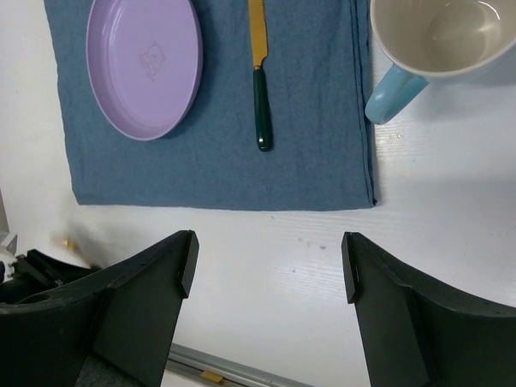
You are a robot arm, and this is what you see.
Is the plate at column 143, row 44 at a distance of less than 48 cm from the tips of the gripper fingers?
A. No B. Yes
B. Yes
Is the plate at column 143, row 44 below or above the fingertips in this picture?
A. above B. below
A. above
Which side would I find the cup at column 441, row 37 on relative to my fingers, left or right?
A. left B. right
B. right
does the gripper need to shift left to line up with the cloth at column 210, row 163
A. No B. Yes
B. Yes
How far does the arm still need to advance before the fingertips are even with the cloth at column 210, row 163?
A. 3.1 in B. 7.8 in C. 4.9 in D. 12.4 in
B. 7.8 in
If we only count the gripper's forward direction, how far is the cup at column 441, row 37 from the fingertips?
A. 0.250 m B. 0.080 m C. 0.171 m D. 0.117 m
C. 0.171 m
